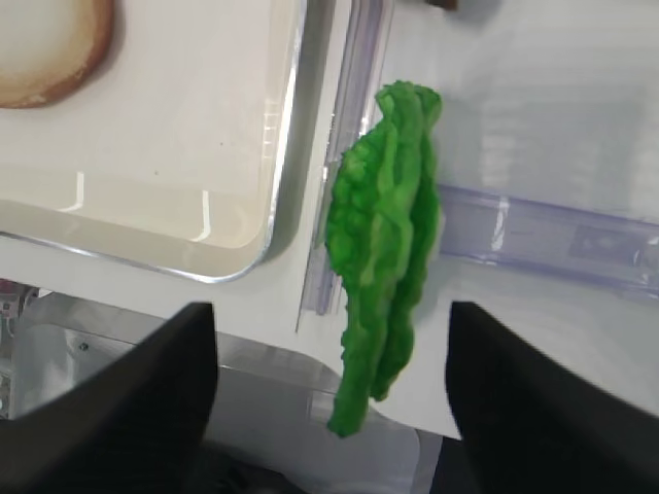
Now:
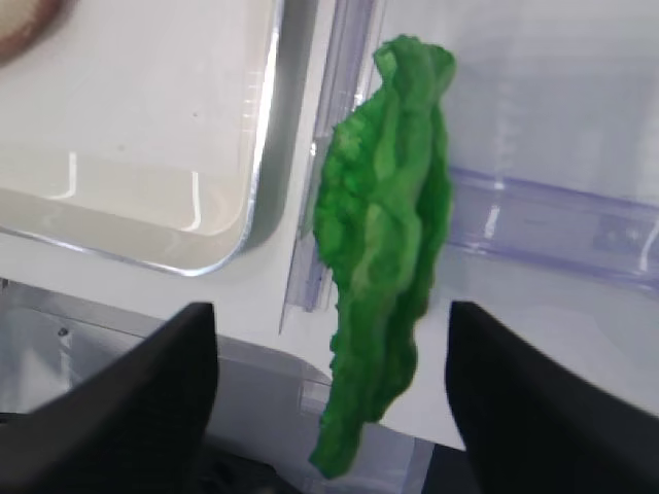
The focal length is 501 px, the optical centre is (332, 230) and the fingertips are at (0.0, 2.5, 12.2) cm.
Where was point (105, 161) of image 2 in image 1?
[138, 183]
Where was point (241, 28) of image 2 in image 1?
[263, 68]
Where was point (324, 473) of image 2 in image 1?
[338, 431]
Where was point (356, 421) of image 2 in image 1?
[365, 382]
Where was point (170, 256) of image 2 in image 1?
[196, 266]
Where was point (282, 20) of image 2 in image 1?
[299, 63]
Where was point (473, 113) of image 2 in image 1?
[467, 140]
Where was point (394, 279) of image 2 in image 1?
[393, 269]
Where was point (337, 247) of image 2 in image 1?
[346, 256]
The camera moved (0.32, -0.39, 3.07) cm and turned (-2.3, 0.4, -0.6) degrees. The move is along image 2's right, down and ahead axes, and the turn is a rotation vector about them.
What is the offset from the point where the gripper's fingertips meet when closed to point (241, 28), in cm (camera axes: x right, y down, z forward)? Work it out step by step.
Match in image 1: (263, 68)
Lens distortion: small
Corrected for the turn = (263, 68) rotated by (2.3, -0.4, 0.6) degrees = (260, 45)
Shift in x = 260 - 241 = 19 px
Pixels from centre = 260 - 332 = -72 px
Depth = (focal length × move right - pixels from centre × move ahead) / shift = (501 × 0.32 - (-72) × 3.07) / 19 = (160.32 - (-221.04)) / 19 = 381.36 / 19 = 20.1 cm
Right of the camera = (x - centre x) × depth / focal length = (241 - 332) × 20.1 / 501 = -3.7 cm
Down from the camera = (y - centre y) × depth / focal length = (28 - 230) × 20.1 / 501 = -8.1 cm
From the fingertips = (right, down, depth) - fingertips = (-3.7, -8.1, 20.1) - (0.0, 2.5, 12.2) = (-3.7, -10.6, 7.9) cm
Between the fingers? no
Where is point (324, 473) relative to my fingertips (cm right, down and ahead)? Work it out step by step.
Match in image 1: (338, 431)
Lens distortion: small
Corrected for the turn = (338, 431) rotated by (2.3, -0.4, 0.6) degrees = (332, 408)
Shift in y = 408 - 473 = -65 px
Pixels from centre = 408 - 230 = 178 px
Depth = (focal length × move down - pixels from centre × move ahead) / shift = (501 × (-0.39) - 178 × 3.07) / (-65) = (-195.39 - 546.46) / (-65) = -741.85 / (-65) = 11.4 cm
Right of the camera = (x - centre x) × depth / focal length = (324 - 332) × 11.4 / 501 = -0.2 cm
Down from the camera = (y - centre y) × depth / focal length = (473 - 230) × 11.4 / 501 = 5.5 cm
From the fingertips = (right, down, depth) - fingertips = (-0.2, 5.5, 11.4) - (0.0, 2.5, 12.2) = (-0.2, 3.0, -0.8) cm
Between the fingers? no
